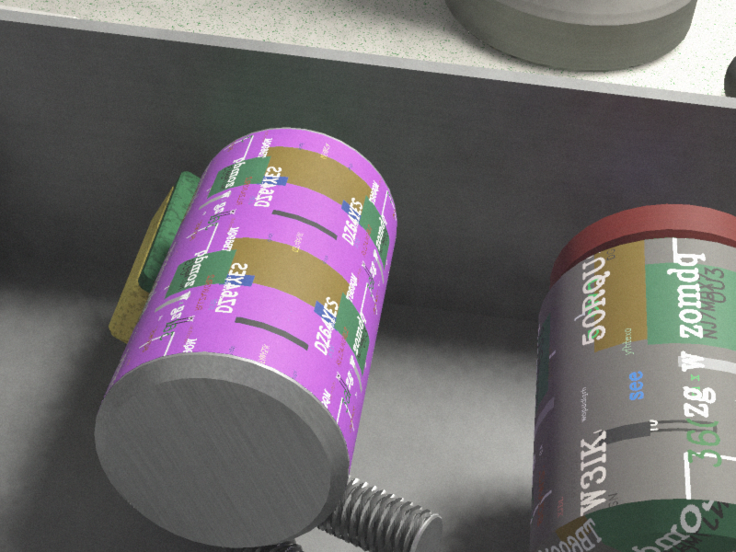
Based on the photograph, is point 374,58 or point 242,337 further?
point 374,58

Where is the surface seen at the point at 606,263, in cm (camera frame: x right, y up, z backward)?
(7.2, 0.4, -40.0)

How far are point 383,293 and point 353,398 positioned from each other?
0.192 feet

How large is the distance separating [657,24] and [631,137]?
22.1 cm

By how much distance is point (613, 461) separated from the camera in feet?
1.149

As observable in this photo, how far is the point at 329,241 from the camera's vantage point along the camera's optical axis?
14.61 inches

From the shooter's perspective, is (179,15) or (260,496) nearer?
(260,496)

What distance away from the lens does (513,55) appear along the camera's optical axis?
0.695 meters

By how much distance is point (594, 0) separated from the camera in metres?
0.681

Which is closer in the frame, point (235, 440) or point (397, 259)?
point (235, 440)

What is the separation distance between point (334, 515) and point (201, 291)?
10.2 centimetres

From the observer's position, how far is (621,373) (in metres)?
0.368

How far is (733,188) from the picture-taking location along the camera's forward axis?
19.44 inches

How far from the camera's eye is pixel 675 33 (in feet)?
2.300

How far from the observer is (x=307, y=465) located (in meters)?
0.331

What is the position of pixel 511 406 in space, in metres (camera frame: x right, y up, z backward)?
(0.056, -0.051, -0.517)

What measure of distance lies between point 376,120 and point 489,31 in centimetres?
22.5
